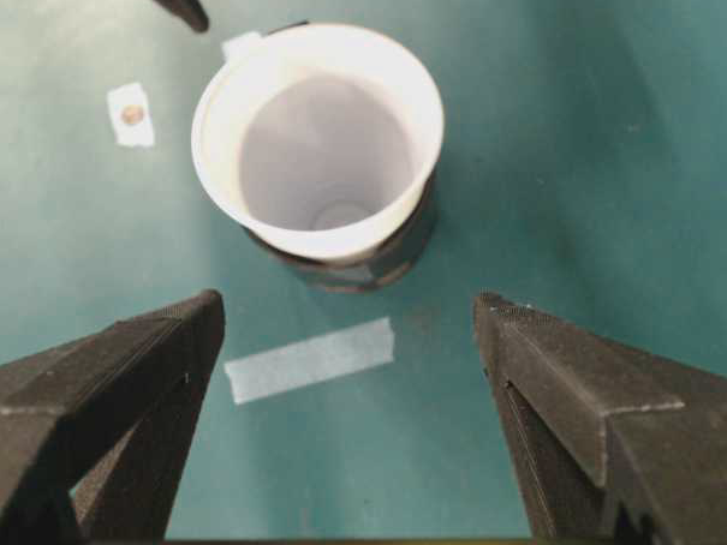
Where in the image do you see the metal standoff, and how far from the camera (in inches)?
This image doesn't seem to have a metal standoff in it.

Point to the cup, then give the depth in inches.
(322, 132), 11.4 inches

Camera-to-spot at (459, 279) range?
12.4 inches

